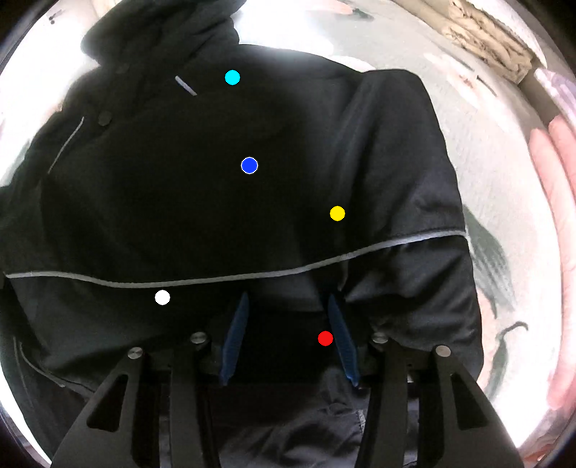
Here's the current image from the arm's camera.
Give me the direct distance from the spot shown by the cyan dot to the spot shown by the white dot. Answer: 16.9 centimetres.
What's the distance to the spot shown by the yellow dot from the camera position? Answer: 12.5 centimetres.
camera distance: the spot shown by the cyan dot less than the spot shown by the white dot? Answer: Nope.
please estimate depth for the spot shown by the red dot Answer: 11.4 centimetres.
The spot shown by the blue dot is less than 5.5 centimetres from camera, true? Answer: Nope.
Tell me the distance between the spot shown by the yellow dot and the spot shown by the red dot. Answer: 7.2 centimetres.
